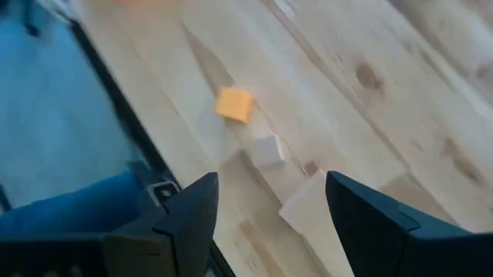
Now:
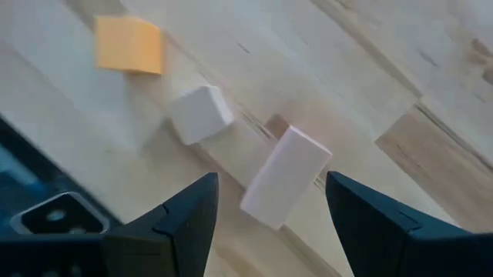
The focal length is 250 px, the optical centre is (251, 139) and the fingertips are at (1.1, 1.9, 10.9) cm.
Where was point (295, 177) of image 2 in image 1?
[317, 202]
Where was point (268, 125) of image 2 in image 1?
[305, 165]
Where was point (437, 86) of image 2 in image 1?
[423, 164]
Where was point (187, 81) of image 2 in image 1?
[261, 130]
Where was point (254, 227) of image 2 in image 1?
[281, 230]
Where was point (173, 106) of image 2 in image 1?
[252, 143]
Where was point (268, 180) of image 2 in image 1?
[299, 200]
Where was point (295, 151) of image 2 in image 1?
[319, 184]
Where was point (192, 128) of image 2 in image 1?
[260, 158]
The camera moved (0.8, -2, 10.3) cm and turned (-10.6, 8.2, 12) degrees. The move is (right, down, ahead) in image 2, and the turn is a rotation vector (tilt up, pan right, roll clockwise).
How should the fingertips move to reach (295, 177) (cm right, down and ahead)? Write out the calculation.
Match in image 1: (317, 202)
Lens distortion: small
Without the rotation = (317, 202) rotated by (10.6, -8.2, -12) degrees = (285, 143)
Parallax in y = 143 − 177 = -34 px
Pixels from centre = 143 − 139 = 4 px
Depth = (focal length × move down − pixels from centre × move ahead) / parallax = (250 × (-2) − 4 × 10.3) / (-34) = (-500 − 41.2) / (-34) = -541.2 / (-34) = 15.9 cm
Right of the camera = (x − centre x) × depth / focal length = (295 − 251) × 15.9 / 250 = 2.8 cm
Down from the camera = (y − centre y) × depth / focal length = (177 − 139) × 15.9 / 250 = 2.4 cm
Offset = (right, down, depth) − fingertips = (2.8, 2.4, 15.9) − (1.1, 1.9, 10.9) = (1.7, 0.5, 5.0) cm
Is that point where the fingertips would close? no
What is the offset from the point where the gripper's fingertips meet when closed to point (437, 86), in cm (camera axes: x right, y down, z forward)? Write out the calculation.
Match in image 1: (423, 164)
Lens distortion: small
Without the rotation = (423, 164) rotated by (10.6, -8.2, -12) degrees = (373, 87)
Parallax in x = 373 − 437 = -64 px
Pixels from centre = 373 − 251 = 122 px
Depth = (focal length × move right − pixels from centre × move ahead) / parallax = (250 × 0.8 − 122 × 10.3) / (-64) = (200 − 1256.6) / (-64) = -1056.6 / (-64) = 16.5 cm
Right of the camera = (x − centre x) × depth / focal length = (437 − 251) × 16.5 / 250 = 12.3 cm
Down from the camera = (y − centre y) × depth / focal length = (86 − 139) × 16.5 / 250 = -3.5 cm
Offset = (right, down, depth) − fingertips = (12.3, -3.5, 16.5) − (1.1, 1.9, 10.9) = (11.2, -5.4, 5.6) cm
Is that point where the fingertips would close? no
